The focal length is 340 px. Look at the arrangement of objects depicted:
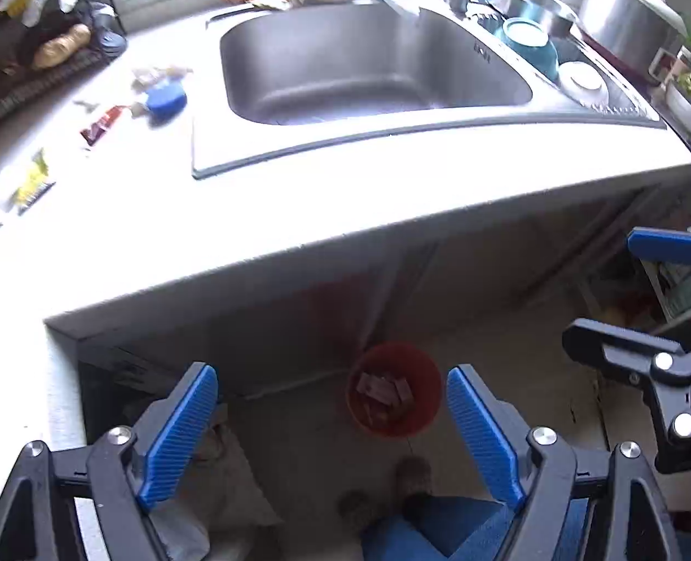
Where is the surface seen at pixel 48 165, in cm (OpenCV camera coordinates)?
(-33.0, -12.7, 24.8)

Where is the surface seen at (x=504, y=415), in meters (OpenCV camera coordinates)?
(0.045, 0.038, 0.081)

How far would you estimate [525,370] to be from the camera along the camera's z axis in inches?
36.06

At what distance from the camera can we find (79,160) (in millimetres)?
248

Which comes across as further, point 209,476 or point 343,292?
point 209,476

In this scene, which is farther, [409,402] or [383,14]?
[409,402]

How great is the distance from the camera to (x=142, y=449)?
63 millimetres

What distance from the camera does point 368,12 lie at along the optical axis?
44.9 centimetres

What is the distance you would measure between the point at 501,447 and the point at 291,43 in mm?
613

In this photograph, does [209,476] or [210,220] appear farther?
[209,476]

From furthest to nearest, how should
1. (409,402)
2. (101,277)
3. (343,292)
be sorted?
1. (409,402)
2. (343,292)
3. (101,277)

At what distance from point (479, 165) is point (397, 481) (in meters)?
0.824

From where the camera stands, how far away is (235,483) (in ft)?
2.173

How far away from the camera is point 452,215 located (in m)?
0.238

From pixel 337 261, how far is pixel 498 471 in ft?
0.629

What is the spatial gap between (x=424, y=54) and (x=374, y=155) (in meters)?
0.432

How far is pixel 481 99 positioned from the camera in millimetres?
449

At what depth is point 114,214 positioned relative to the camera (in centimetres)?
22.1

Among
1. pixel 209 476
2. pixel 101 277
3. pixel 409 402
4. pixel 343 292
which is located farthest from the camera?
pixel 409 402

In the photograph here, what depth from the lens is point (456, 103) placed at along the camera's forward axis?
1.695 feet

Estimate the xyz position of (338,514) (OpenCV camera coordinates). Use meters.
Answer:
(-0.009, 0.623, 0.737)

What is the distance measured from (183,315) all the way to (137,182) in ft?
0.392

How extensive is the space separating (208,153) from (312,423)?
76.9 cm
